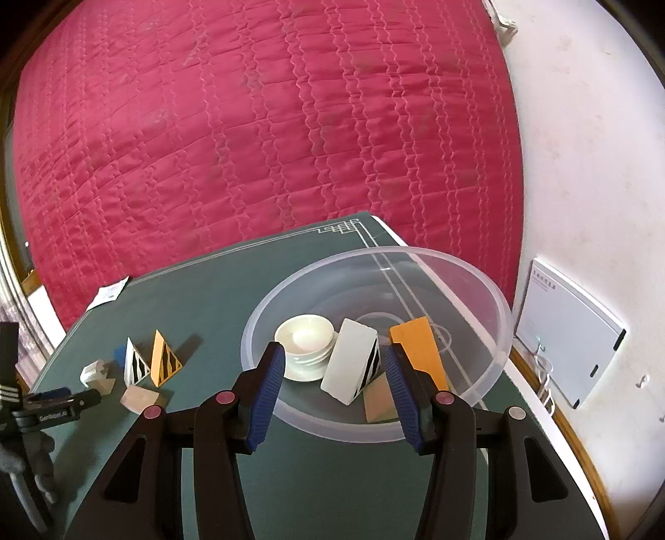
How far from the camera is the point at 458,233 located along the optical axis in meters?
0.607

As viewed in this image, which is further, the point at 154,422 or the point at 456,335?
the point at 456,335

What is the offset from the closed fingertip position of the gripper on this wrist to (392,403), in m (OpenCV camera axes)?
(0.035, 0.040, 0.015)

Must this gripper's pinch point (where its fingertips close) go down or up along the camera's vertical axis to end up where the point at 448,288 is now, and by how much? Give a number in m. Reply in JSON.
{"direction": "up", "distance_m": 0.029}

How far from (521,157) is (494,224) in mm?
237

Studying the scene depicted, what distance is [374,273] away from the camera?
11.77 inches

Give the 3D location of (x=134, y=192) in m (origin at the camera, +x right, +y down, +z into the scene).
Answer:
(-0.486, -0.216, 0.455)

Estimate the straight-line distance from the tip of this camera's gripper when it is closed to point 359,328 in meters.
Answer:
0.053

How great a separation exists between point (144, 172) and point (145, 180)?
20 mm

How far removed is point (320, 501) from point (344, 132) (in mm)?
579

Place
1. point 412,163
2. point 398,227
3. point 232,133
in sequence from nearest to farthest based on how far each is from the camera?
point 232,133
point 412,163
point 398,227

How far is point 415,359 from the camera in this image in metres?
0.163

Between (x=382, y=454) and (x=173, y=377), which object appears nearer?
(x=382, y=454)

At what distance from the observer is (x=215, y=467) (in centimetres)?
4.5

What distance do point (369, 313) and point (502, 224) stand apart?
61.5cm

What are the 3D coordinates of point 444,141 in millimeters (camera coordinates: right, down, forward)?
(264, -332, 501)

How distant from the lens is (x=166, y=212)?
49.5 centimetres

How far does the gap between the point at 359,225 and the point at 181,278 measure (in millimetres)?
373

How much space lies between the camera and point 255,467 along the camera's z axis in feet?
0.443

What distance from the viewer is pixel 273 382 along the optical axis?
0.313 ft

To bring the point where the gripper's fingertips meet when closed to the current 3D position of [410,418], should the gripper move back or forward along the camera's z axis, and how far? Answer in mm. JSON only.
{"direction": "back", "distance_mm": 57}

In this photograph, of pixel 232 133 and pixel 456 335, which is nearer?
pixel 456 335

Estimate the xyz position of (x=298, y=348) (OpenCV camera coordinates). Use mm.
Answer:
(-28, 53, 197)

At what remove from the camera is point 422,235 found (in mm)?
598

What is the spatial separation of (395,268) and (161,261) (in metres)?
0.562

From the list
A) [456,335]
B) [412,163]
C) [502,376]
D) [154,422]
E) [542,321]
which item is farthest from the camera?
[542,321]

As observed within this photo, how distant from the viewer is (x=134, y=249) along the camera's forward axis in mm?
511
